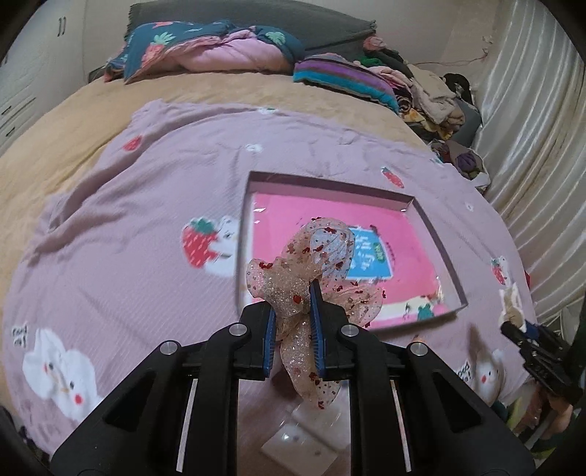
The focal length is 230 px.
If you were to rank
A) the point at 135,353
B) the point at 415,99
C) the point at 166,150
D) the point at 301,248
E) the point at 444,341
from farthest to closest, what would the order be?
the point at 415,99, the point at 166,150, the point at 444,341, the point at 135,353, the point at 301,248

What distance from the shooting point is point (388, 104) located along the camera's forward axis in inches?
40.21

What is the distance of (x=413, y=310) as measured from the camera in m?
0.259

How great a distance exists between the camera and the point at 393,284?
280 millimetres

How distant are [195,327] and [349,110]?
2.926 feet

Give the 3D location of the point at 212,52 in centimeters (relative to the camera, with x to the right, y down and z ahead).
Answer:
(-39.3, -89.2, 79.3)

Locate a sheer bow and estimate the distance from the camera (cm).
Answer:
[311, 278], 11.7 cm

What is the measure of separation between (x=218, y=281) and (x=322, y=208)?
0.192m

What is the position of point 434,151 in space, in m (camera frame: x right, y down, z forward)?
(1.044, -0.609, 1.345)

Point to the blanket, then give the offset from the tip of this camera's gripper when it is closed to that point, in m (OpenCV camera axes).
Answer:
[128, 256], offset (-0.198, -0.007, 0.089)

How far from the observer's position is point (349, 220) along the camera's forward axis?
34.2 centimetres

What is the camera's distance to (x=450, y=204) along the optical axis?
1.533 ft

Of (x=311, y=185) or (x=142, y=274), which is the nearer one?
(x=142, y=274)

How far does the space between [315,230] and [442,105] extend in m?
1.868

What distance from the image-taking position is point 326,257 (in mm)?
117

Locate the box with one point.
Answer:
[421,212]

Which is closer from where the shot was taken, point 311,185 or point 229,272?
point 229,272

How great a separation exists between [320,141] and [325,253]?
43.6cm

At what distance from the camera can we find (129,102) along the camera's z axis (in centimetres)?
54.1

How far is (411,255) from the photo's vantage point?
0.324m
